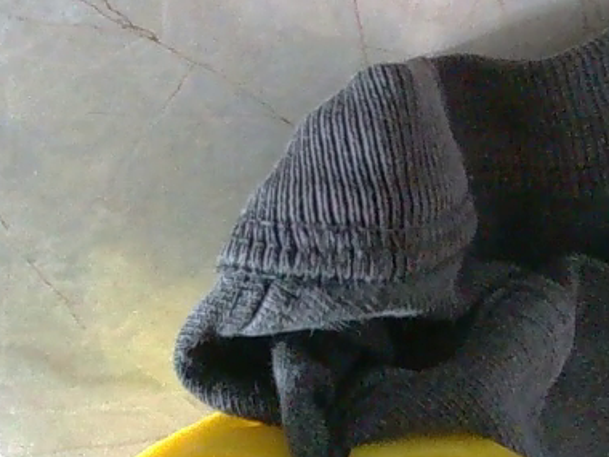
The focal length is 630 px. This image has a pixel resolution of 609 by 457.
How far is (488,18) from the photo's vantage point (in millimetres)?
93

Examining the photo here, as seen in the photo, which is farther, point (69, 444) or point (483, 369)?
point (69, 444)

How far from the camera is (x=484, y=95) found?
96mm

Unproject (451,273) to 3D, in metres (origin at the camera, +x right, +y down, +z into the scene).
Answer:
(0.019, 0.006, 0.082)

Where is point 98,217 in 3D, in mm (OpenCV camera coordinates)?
(-29, -2, 89)

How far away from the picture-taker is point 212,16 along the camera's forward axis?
0.08 m

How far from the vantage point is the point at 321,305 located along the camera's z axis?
0.08 metres

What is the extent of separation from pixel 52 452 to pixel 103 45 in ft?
0.21

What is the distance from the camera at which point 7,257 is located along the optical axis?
87mm

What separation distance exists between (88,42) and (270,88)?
0.03 metres

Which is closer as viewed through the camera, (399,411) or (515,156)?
(399,411)

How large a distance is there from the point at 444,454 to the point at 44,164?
0.204 feet

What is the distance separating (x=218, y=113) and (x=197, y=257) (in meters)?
0.02

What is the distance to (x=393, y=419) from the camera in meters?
0.08

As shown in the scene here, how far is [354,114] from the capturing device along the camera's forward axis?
0.08 meters

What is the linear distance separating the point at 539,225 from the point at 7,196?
81mm

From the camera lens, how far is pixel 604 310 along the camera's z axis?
0.10 metres

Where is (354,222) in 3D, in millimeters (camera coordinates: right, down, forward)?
(6, -1, 76)

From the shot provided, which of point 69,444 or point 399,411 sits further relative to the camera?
point 69,444

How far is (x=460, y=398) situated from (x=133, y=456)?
0.186ft

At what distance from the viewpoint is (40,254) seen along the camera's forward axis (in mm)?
89
